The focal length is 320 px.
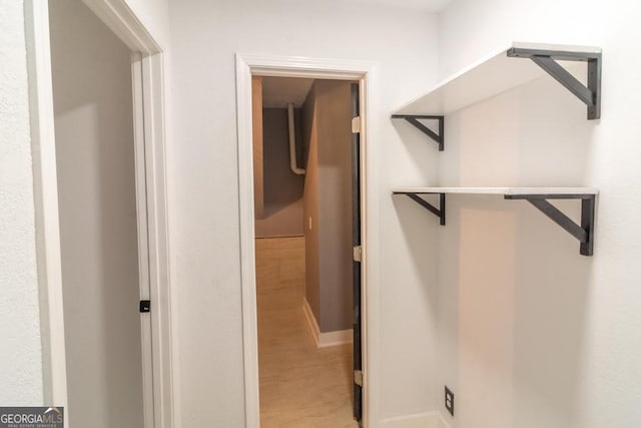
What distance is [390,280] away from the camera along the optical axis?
181cm

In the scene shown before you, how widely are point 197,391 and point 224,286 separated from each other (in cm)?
53

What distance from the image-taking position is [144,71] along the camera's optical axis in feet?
4.45

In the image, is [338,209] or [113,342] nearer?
[113,342]

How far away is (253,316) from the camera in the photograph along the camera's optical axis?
1639 millimetres

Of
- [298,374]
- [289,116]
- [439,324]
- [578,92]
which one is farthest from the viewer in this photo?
[289,116]

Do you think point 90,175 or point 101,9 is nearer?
point 101,9

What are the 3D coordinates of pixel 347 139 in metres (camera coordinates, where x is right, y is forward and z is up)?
(0.22, 2.61, 0.60)

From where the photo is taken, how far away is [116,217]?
1.52m

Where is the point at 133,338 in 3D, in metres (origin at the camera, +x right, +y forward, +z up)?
(-0.92, 1.57, -0.61)

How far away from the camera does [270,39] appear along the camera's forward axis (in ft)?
5.25

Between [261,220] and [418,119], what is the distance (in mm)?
3078

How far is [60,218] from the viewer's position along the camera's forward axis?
4.80 ft

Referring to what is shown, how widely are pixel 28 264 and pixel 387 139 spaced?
5.18 ft

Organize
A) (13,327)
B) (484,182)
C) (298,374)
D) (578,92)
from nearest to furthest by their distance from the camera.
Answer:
1. (13,327)
2. (578,92)
3. (484,182)
4. (298,374)

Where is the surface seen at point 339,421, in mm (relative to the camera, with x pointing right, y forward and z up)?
(118, 2029, -1315)

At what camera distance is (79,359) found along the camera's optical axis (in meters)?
1.50

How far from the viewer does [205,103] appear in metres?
1.55

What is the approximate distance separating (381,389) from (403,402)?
0.16 meters

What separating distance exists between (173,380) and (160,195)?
0.84 metres

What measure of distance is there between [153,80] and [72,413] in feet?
5.25

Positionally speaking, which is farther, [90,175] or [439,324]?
[439,324]

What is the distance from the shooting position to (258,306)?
150 inches
